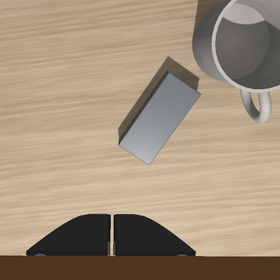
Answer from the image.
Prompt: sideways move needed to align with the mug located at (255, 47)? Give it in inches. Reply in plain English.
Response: With respect to the gripper tips, the lateral displacement of the mug located at (255, 47) is 6.1 in right.

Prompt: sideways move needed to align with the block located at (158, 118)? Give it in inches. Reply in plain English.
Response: With respect to the gripper tips, the lateral displacement of the block located at (158, 118) is 1.9 in right.

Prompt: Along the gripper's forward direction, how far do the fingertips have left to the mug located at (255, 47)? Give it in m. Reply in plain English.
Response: Measured along the approach axis, the fingertips are short of the mug located at (255, 47) by 0.271 m.

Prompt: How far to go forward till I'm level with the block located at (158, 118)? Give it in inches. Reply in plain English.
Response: Projected onto the approach axis, the distance from the fingertips to the block located at (158, 118) comes to 9.9 in.

